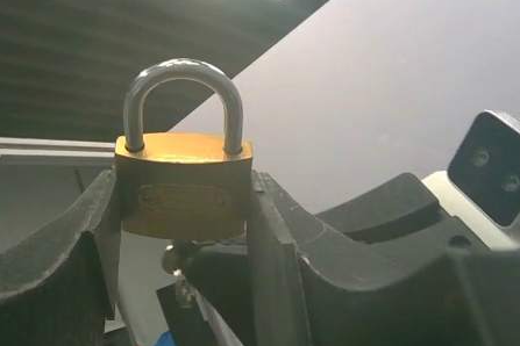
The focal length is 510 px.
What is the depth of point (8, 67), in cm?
299.6
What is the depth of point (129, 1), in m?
2.873
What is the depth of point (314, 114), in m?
0.799
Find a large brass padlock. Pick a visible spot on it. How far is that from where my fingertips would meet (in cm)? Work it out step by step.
Where the fingertips would meet: pixel (188, 178), depth ≈ 14.9 cm
Large brass padlock: pixel (182, 170), depth ≈ 13.3 cm
Ahead = object depth - fingertip depth = 13.3 - 14.9 = -1.6 cm
Right of the fingertips ≈ -0.2 cm
Down from the fingertips ≈ -0.4 cm
Straight-line distance = sqrt(ahead^2 + right^2 + down^2) = sqrt((-1.6)^2 + (-0.2)^2 + (-0.4)^2) = 1.7 cm
